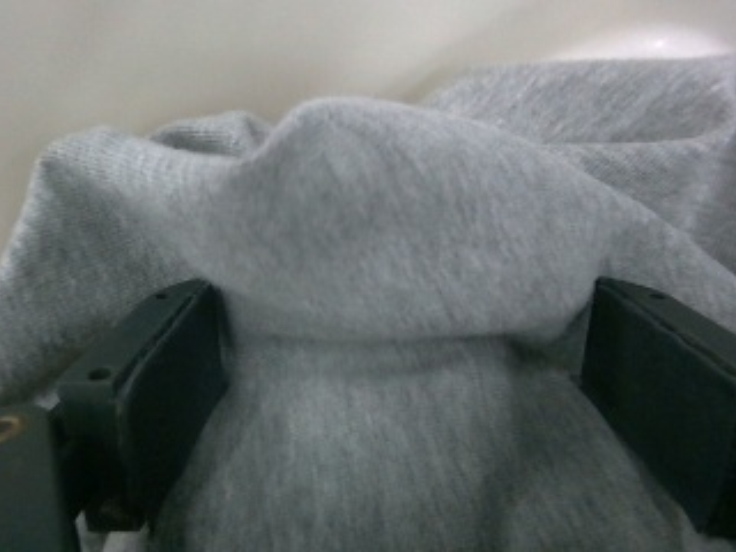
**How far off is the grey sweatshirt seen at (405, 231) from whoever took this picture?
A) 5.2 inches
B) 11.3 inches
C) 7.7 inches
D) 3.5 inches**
D

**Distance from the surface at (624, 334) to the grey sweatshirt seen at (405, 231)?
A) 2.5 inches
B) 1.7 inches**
B

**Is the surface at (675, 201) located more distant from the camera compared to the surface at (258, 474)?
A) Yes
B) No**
A

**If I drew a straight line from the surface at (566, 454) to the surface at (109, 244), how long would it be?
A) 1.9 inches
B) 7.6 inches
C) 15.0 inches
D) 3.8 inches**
D

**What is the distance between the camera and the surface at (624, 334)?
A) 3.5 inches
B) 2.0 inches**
A

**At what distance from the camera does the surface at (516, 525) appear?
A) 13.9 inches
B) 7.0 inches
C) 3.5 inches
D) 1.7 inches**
C

